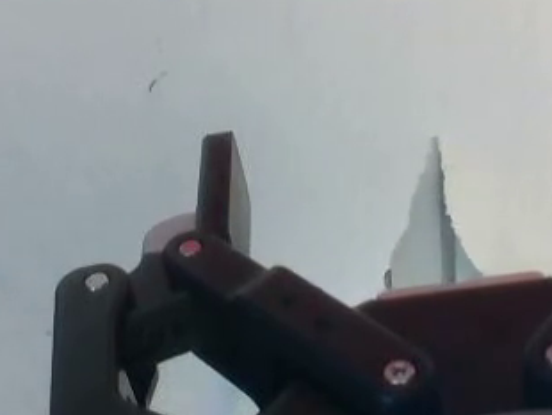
The distance between the lens and point (32, 298) is 27.0 inches.
The photo places point (453, 56) at a depth of 22.0 inches.
From the viewpoint of this photo, point (460, 244) is 24.3 inches away.
Between point (348, 146) and point (460, 244), the distance is 3.4 inches.
The depth of point (385, 260) is 25.6 inches.
